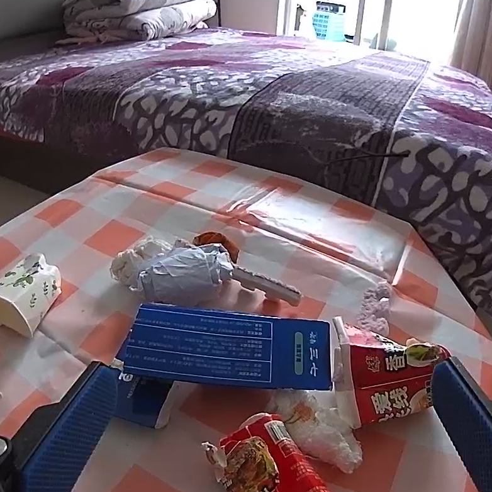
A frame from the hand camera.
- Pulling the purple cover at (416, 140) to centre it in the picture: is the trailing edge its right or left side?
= right
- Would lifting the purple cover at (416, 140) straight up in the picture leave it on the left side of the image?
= no
